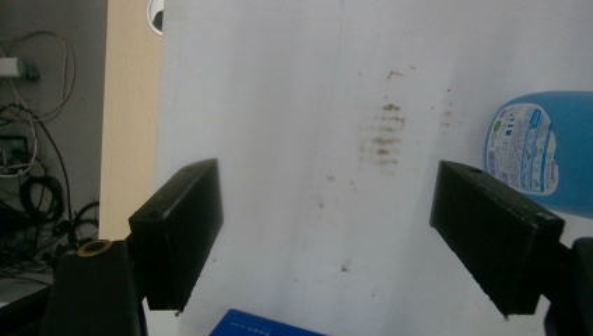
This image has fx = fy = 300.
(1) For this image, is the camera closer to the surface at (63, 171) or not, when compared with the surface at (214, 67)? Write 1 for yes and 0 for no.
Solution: 0
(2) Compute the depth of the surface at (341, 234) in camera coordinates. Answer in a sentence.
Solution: From the lens, the surface at (341, 234) is about 33.1 cm away.
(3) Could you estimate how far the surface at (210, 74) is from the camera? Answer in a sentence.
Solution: In camera coordinates, the surface at (210, 74) has a depth of 34.2 cm.
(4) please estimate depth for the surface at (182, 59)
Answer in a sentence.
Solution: Measured from the camera, the surface at (182, 59) is 34.7 cm away.
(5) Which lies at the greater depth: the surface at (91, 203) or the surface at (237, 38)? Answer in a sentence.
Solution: In terms of distance to the camera, between the surface at (91, 203) and the surface at (237, 38) the larger belongs to the surface at (91, 203).
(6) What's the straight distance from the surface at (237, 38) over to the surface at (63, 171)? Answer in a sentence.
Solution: Going straight from the surface at (237, 38) to the surface at (63, 171) covers 123.9 cm.
